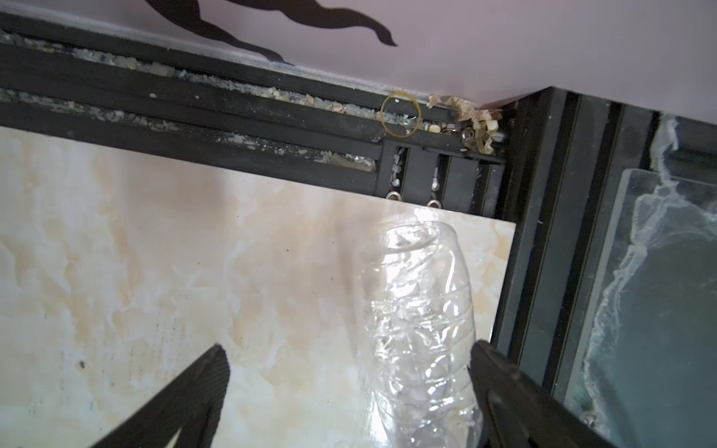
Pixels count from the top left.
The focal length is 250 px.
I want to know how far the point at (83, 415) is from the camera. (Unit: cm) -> approx. 15.5 centimeters
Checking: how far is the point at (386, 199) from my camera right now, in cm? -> approx. 15.3 centimeters
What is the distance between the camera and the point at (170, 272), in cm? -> approx. 15.0 centimeters
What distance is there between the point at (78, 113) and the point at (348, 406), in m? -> approx. 0.245 meters
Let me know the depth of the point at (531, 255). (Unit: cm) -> approx. 16.2 centimeters
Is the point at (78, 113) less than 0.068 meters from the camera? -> nope
